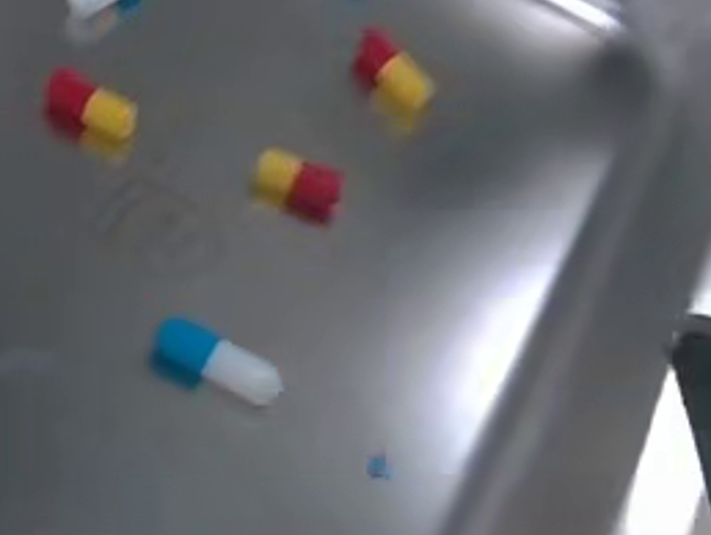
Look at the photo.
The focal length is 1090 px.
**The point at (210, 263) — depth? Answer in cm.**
around 19.8 cm

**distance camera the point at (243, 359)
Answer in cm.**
around 18.3 cm

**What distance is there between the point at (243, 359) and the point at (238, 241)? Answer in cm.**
around 2.9 cm

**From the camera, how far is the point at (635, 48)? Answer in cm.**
around 27.5 cm

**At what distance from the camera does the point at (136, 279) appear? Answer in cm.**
around 19.1 cm

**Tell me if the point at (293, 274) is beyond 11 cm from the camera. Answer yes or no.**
yes

